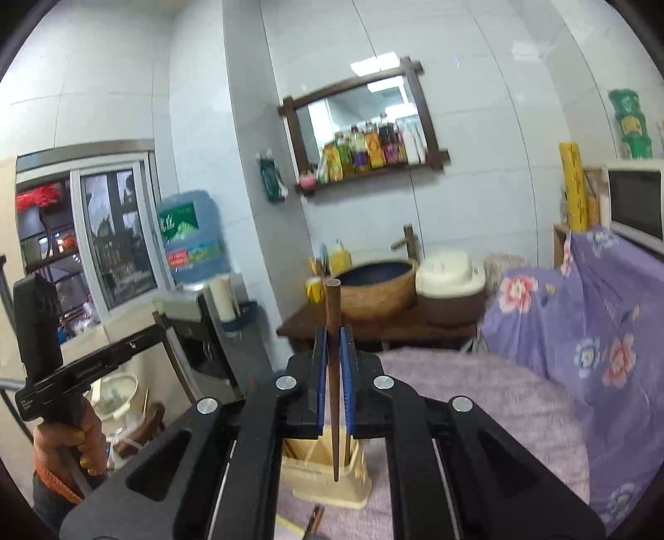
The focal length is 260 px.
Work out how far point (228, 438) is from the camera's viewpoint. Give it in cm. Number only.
6

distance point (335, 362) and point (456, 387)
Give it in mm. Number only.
511

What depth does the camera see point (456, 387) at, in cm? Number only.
48

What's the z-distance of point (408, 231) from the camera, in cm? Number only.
108

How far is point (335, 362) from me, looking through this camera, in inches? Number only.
5

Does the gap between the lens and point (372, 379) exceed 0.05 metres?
yes

